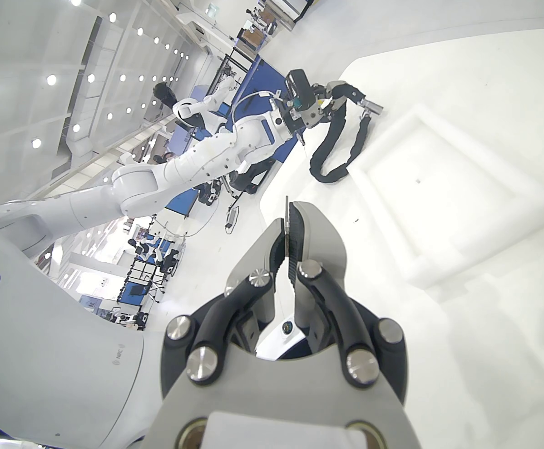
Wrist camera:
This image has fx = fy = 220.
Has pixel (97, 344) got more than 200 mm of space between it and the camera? Yes
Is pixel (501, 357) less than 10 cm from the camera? No
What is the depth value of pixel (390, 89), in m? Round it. Approximately 0.47 m
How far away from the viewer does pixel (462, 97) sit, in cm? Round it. Approximately 31 cm
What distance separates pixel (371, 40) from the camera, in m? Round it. Approximately 1.84 m
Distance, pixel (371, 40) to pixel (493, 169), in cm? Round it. Approximately 236 cm
